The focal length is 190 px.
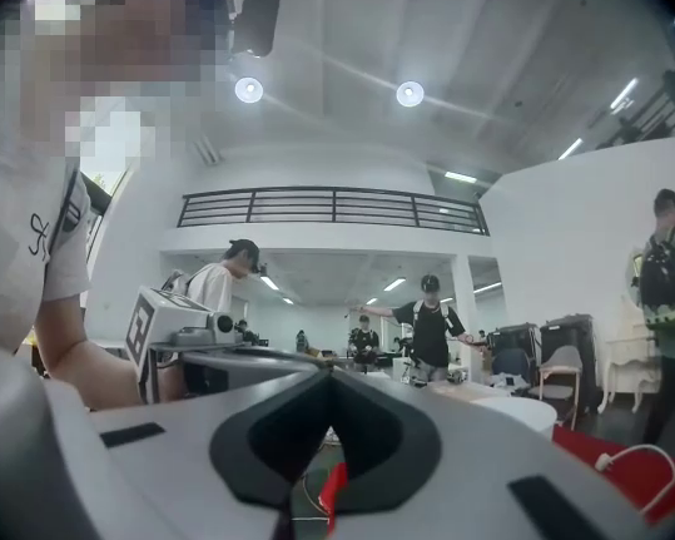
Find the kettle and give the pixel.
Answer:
(514, 411)

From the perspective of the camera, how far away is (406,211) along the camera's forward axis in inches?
125.68

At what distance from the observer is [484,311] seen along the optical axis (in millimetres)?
3922

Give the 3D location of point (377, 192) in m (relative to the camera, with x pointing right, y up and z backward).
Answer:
(0.714, 1.404, -3.251)

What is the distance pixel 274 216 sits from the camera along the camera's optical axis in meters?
3.08

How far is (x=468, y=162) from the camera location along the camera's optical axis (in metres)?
3.59

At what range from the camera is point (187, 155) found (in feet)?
9.67

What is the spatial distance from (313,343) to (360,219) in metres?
3.73

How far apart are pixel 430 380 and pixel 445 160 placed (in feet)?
14.61

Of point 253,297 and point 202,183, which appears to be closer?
point 202,183

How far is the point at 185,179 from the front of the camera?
306.3cm

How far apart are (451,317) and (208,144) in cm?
490.2

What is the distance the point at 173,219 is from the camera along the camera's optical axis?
2845 millimetres

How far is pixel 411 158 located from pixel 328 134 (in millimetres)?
1802

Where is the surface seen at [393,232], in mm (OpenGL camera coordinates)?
(882, 596, -2883)

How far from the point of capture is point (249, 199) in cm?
313.8

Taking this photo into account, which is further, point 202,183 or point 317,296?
point 317,296
